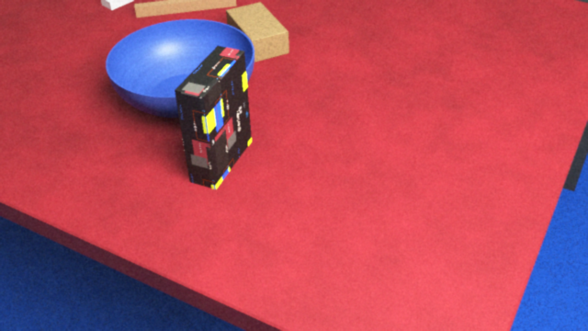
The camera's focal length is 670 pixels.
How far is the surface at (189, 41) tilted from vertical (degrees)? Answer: 32
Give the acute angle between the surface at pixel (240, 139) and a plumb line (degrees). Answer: 0
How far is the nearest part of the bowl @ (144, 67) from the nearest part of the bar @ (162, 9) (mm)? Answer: 142
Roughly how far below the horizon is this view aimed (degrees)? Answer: 41
